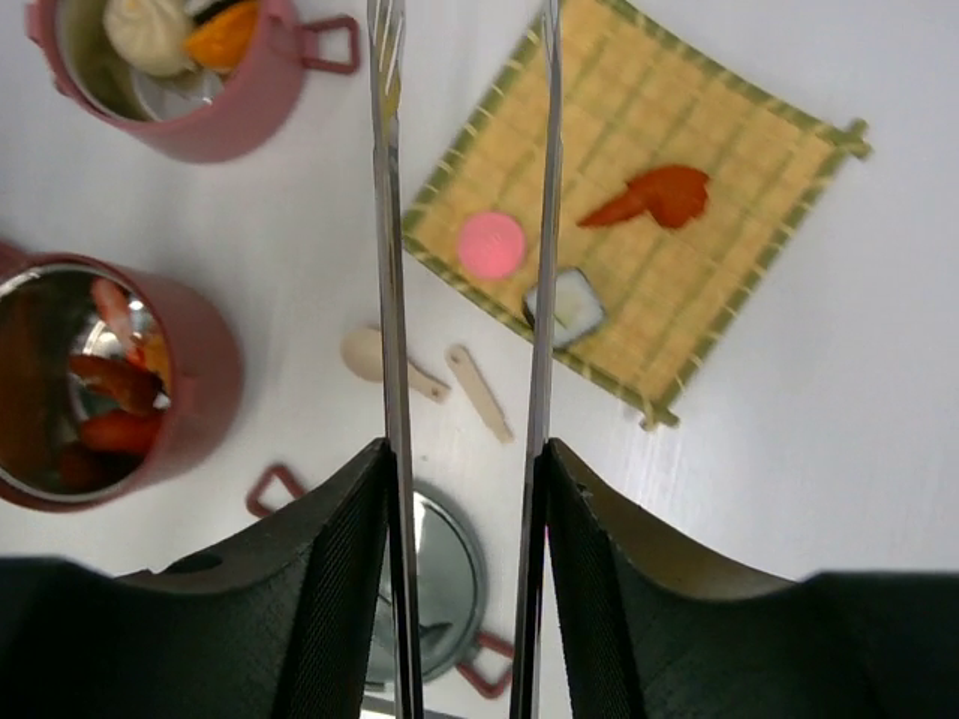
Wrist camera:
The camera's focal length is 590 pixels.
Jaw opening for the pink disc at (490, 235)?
4 cm
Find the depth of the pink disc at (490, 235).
38 cm
